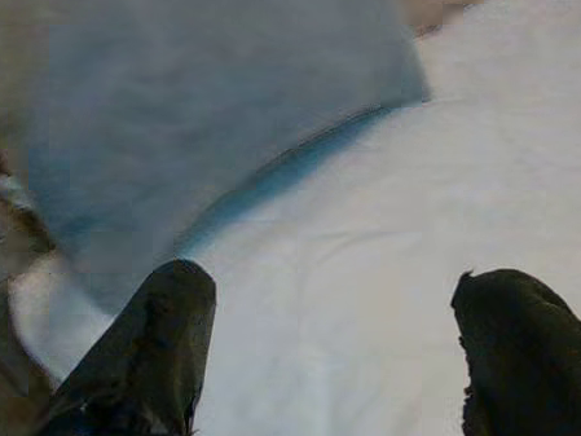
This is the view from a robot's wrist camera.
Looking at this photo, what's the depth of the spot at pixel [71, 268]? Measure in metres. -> 0.347 m
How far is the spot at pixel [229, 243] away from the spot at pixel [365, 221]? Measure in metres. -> 0.106 m
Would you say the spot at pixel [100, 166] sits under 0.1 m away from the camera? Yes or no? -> no
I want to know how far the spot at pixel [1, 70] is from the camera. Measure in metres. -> 0.319 m
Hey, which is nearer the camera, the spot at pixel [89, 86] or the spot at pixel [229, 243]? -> the spot at pixel [89, 86]
